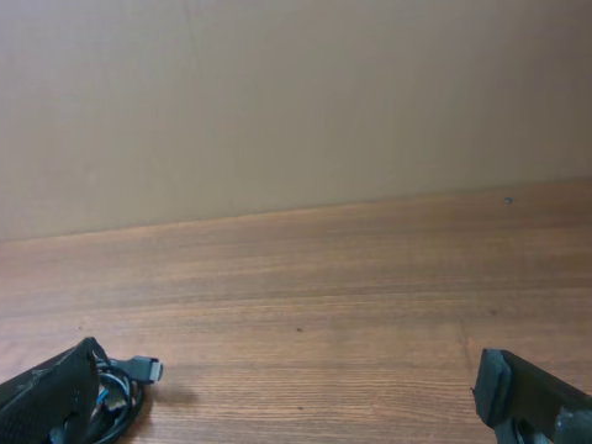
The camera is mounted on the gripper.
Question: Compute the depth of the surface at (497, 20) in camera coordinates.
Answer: 49.8 centimeters

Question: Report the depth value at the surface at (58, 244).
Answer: 68.8 centimeters

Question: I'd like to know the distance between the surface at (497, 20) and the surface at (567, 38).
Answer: 9.1 centimeters

